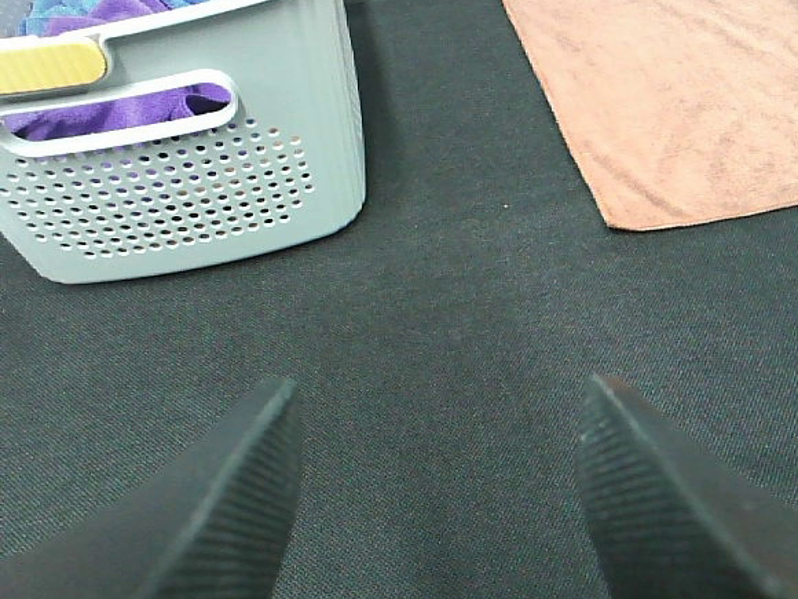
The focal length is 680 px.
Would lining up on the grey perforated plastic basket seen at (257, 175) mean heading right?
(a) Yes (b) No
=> (b)
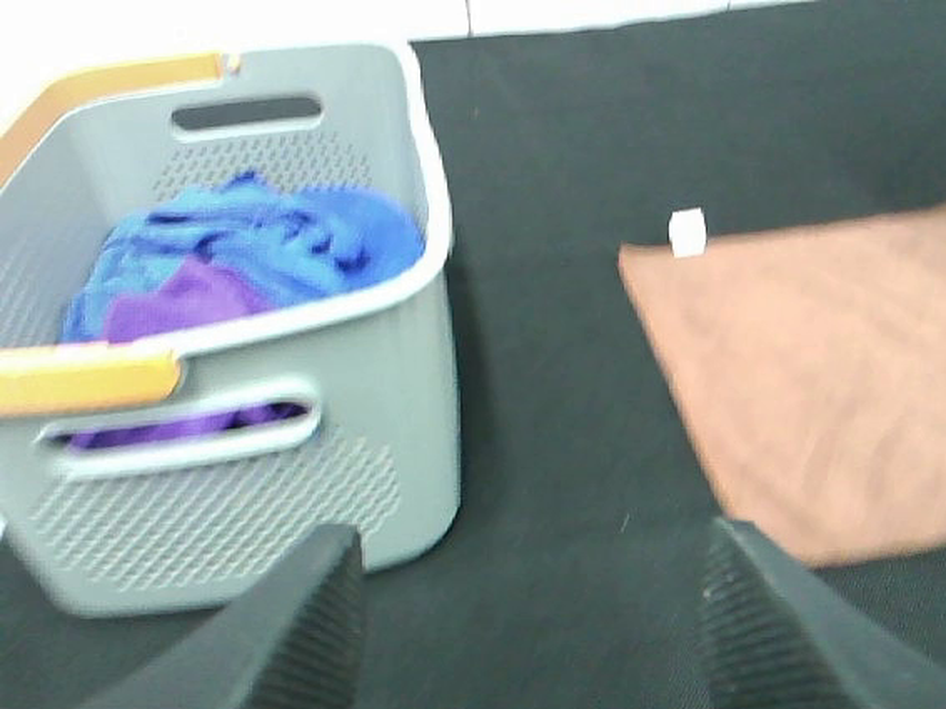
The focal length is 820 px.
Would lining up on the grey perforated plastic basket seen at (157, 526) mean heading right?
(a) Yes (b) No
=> (b)
